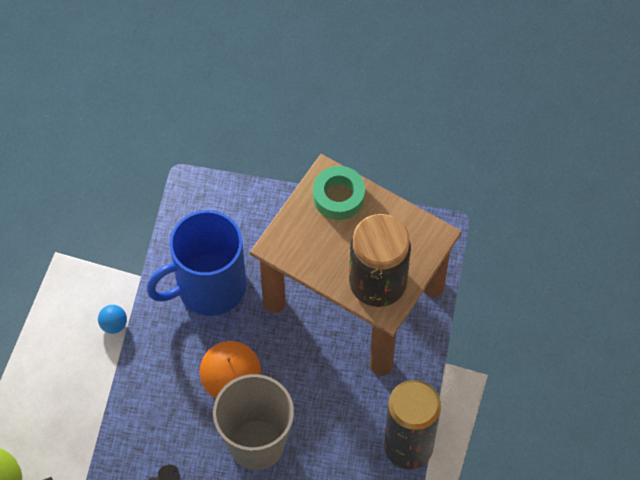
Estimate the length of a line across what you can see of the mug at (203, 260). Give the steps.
True size ≈ 8.4 cm
Edge pixels: (171, 251), (245, 273)
Size in pixels = √((245 − 171)² + (273 − 251)²) = 77 px
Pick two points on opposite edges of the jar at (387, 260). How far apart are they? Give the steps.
True size ≈ 5.8 cm
Edge pixels: (350, 259), (409, 261)
Size in pixels = √((409 − 350)² + (261 − 259)²) = 59 px
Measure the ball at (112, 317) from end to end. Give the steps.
True size ≈ 3.2 cm
Edge pixels: (112, 304), (112, 333)
Size in pixels = 333 − 304 = 29 px
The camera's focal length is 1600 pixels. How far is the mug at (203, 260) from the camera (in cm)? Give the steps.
Distance = focal length × true size / size in pixels = 1600 × 8.4 / 77 = 174.5 cm
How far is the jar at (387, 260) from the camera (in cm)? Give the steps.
Distance = focal length × true size / size in pixels = 1600 × 5.8 / 59 = 157.3 cm
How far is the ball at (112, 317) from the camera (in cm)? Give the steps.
Distance = focal length × true size / size in pixels = 1600 × 3.2 / 29 = 176.6 cm
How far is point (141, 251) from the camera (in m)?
2.622
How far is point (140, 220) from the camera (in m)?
2.647
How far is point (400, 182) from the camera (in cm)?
267.9
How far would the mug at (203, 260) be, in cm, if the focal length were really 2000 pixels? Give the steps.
Distance = focal length × true size / size in pixels = 2000 × 8.4 / 77 = 218.2 cm
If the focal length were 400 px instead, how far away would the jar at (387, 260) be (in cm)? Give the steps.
Distance = focal length × true size / size in pixels = 400 × 5.8 / 59 = 39.3 cm
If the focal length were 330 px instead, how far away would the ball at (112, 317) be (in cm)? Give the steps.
Distance = focal length × true size / size in pixels = 330 × 3.2 / 29 = 36.4 cm
